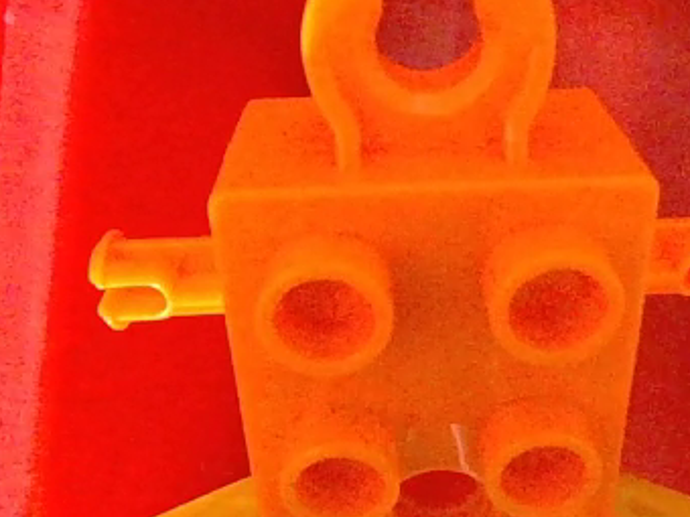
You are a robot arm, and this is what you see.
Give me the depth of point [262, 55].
roughly 12.1 centimetres
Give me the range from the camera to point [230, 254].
roughly 6.3 centimetres
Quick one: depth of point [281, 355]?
roughly 6.3 centimetres
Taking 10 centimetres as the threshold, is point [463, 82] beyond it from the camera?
no
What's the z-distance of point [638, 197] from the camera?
roughly 5.9 centimetres
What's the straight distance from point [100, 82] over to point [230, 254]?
roughly 3.6 centimetres
